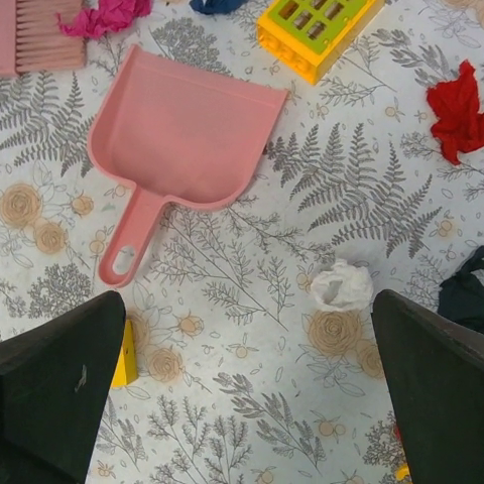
* **the pink plastic dustpan at <182, 128> distance (gripper tips):** 265 millimetres
